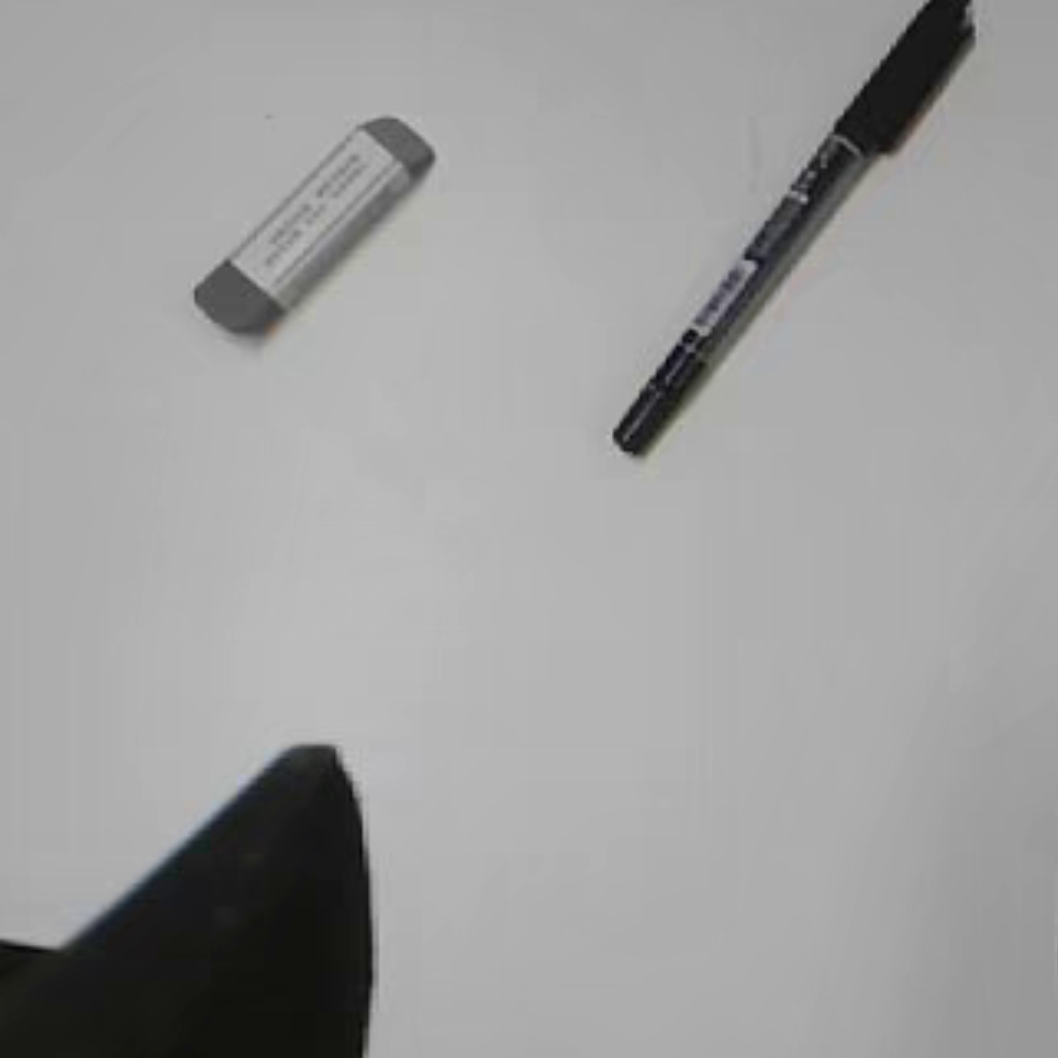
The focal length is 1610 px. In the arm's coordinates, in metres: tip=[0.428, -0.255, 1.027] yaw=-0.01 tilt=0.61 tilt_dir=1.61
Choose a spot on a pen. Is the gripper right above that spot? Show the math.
Pen: pixel (881, 113)
Spot straight below the gripper: (750, 843)
Error right in the picture ≈ 0.033 m
Error up in the picture ≈ 0.169 m
Picture right, in the arm's axes = (cos(yaw), sin(yaw)) = (cos(-0.01), sin(-0.01)) = (1.000, -0.010)
Picture up, in the arm's axes = (-sin(yaw), cos(yaw)) = (0.010, 1.000)
Move = error right × picture right + error up × picture up = 0.033 × (1.000, -0.010) + 0.169 × (0.010, 1.000) = (0.035, 0.169) m
Target = tip + move = (0.428, -0.255) + (0.035, 0.169) = (0.463, -0.086) m
Distance to move = √(0.035² + 0.169²) = 0.173 m
Lined up (within 0.02 m)? 0.173 ≥ 0.02, so no
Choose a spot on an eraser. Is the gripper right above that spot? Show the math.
Eraser: pixel (258, 285)
Spot straight below the gripper: (750, 843)
Error right in the picture ≈ -0.111 m
Error up in the picture ≈ 0.128 m
Picture right, in the arm's axes = (cos(yaw), sin(yaw)) = (cos(-0.01), sin(-0.01)) = (1.000, -0.010)
Picture up, in the arm's axes = (-sin(yaw), cos(yaw)) = (0.010, 1.000)
Move = error right × picture right + error up × picture up = -0.111 × (1.000, -0.010) + 0.128 × (0.010, 1.000) = (-0.110, 0.129) m
Target = tip + move = (0.428, -0.255) + (-0.110, 0.129) = (0.318, -0.126) m
Distance to move = √((-0.110)² + 0.129²) = 0.170 m
Lined up (within 0.02 m)? 0.170 ≥ 0.02, so no
